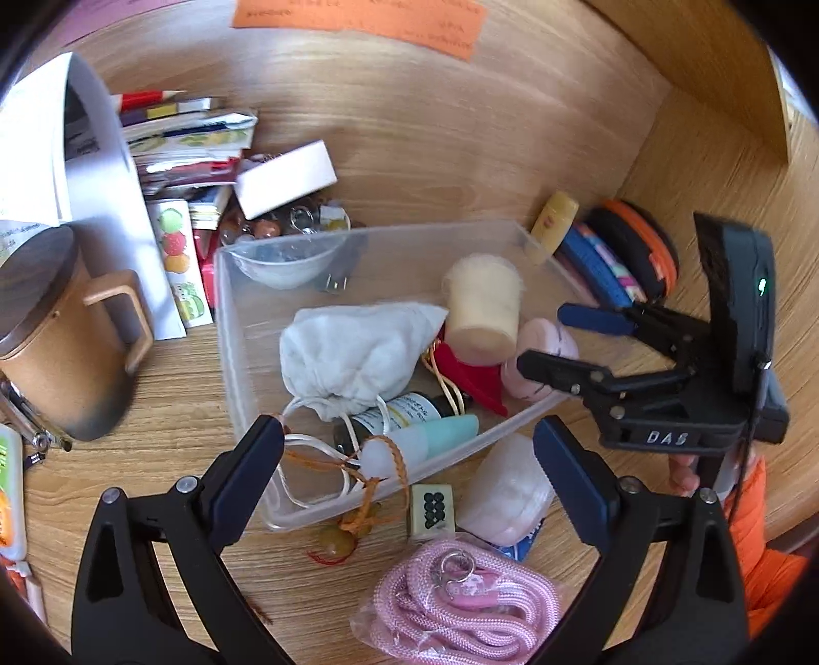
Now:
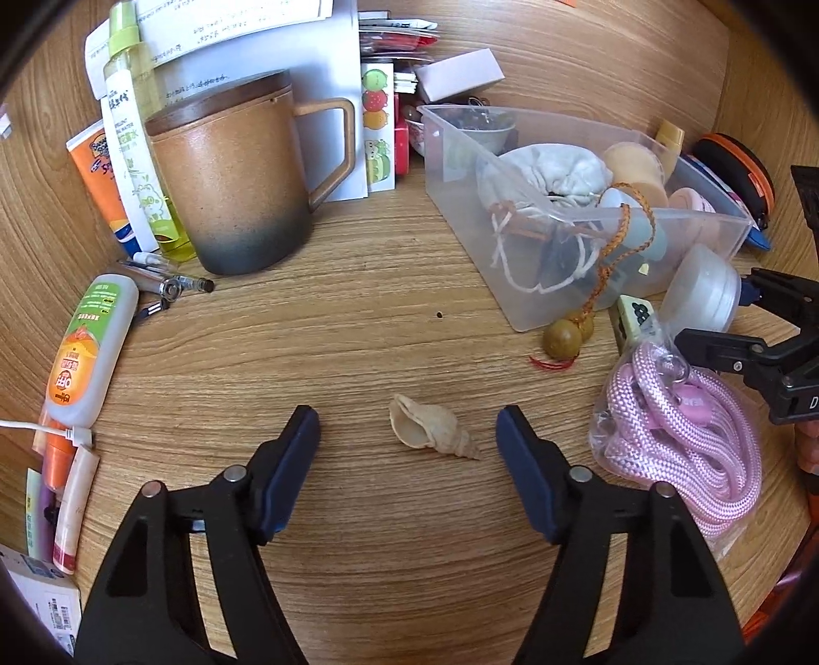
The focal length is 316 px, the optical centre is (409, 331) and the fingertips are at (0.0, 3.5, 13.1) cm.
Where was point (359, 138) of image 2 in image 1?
[161, 293]
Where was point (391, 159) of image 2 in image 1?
[202, 298]
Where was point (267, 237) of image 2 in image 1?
[94, 418]
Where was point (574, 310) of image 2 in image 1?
[347, 513]
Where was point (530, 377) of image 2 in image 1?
[309, 566]
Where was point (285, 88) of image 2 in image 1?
[65, 289]
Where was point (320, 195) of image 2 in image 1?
[133, 360]
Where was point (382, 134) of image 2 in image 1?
[188, 277]
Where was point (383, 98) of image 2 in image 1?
[182, 240]
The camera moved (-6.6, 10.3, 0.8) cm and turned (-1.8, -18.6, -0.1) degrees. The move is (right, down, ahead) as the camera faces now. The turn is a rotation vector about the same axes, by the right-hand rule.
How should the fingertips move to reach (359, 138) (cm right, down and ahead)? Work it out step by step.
Same point in image 1: (161, 293)
Lens distortion: too large to triangulate
Depth ≈ 19.2 cm
Right of the camera ≈ -3.6 cm
Down from the camera ≈ -13.7 cm
Offset = (right, down, depth) − fingertips = (-3.6, -13.7, 19.2) − (0.0, 3.5, 13.1) = (-3.6, -17.2, 6.1) cm
Would closing now pinch that exact spot? no
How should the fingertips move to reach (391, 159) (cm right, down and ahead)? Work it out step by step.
Same point in image 1: (202, 298)
Lens distortion: too large to triangulate
Depth ≈ 21.9 cm
Right of the camera ≈ -1.4 cm
Down from the camera ≈ -13.4 cm
Offset = (right, down, depth) − fingertips = (-1.4, -13.4, 21.9) − (0.0, 3.5, 13.1) = (-1.4, -16.9, 8.8) cm
Would closing now pinch that exact spot? no
